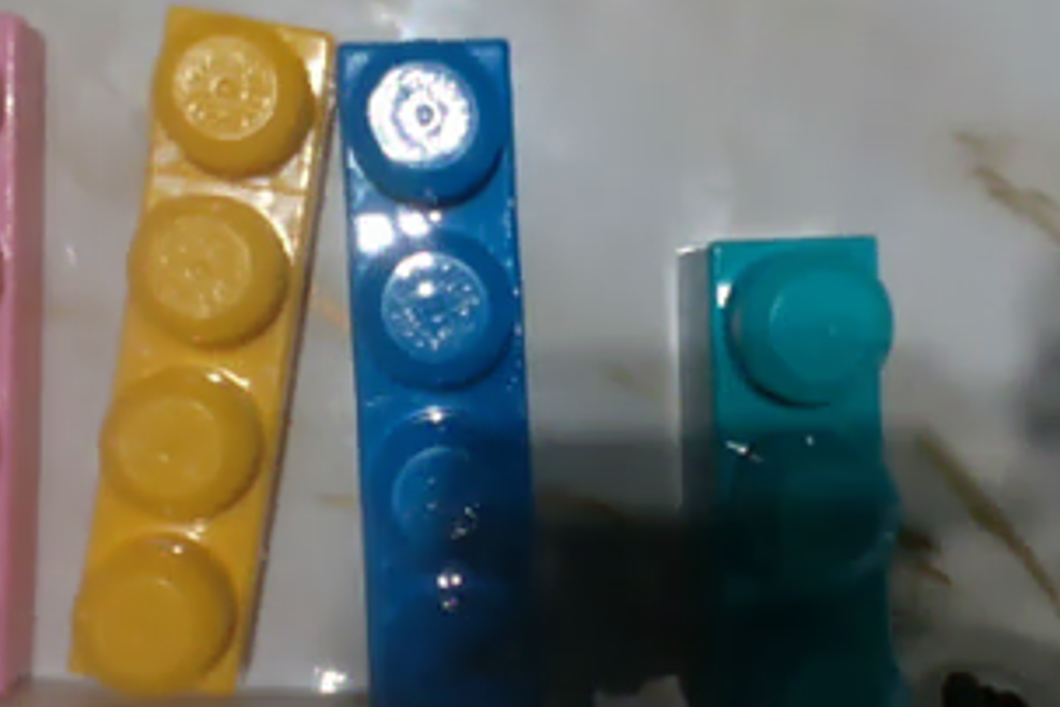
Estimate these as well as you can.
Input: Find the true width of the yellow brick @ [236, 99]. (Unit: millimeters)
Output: 31
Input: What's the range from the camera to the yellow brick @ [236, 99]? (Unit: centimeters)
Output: 27.9
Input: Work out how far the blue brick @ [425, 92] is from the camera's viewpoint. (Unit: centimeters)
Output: 26.6
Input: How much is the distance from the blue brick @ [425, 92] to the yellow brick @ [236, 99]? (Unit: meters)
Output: 0.036
